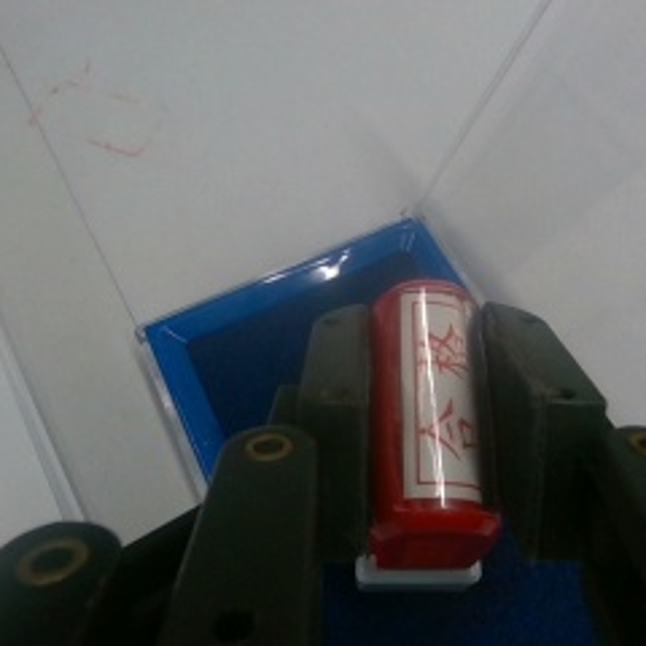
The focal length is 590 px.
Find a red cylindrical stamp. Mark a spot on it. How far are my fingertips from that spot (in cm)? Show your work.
Where the fingertips would meet: at (419, 356), depth: about 11.2 cm
Red cylindrical stamp: at (434, 531), depth: about 7.9 cm
Forward = object depth - fingertip depth = 7.9 - 11.2 = -3.3 cm
Right of the fingertips: about -0.1 cm
Down from the fingertips: about 2.2 cm
Distance = sqrt(forward^2 + right^2 + down^2) = sqrt((-3.3)^2 + (-0.1)^2 + 2.2^2) = 4.0 cm
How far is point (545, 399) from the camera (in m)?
0.072
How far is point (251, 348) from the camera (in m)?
0.151
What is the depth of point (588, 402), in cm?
7.2
